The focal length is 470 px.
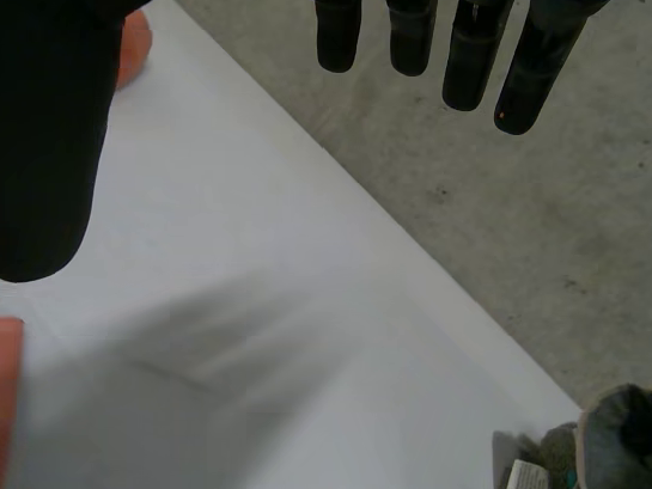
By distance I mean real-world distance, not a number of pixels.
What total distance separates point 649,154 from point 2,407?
652mm

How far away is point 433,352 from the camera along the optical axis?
0.434 meters

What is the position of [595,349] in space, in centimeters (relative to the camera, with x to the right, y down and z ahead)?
(34.7, 13.6, 61.0)

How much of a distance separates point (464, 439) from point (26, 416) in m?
0.296

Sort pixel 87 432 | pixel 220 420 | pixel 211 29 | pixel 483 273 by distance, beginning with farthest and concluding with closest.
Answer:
pixel 211 29
pixel 483 273
pixel 220 420
pixel 87 432

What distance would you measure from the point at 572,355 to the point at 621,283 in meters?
0.112

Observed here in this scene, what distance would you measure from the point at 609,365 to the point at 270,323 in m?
0.511

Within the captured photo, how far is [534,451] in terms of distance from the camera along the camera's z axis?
0.385 meters

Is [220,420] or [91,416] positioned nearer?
[91,416]

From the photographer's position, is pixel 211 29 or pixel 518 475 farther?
pixel 211 29

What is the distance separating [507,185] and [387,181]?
166mm

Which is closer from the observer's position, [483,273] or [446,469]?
[446,469]

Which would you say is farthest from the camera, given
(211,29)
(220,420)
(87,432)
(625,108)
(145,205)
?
(211,29)

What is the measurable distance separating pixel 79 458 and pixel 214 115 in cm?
39.8

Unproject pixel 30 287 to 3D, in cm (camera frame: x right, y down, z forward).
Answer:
(-13.2, 1.9, 20.8)

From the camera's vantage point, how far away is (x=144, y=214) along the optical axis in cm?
29.7

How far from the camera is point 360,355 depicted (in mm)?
345

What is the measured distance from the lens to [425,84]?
648 millimetres

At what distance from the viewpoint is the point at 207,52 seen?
2.168ft

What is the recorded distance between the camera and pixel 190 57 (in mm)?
595

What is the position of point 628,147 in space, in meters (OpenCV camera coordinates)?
(0.362, -0.116, 0.562)

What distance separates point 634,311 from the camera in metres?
0.585

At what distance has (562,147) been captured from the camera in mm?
591
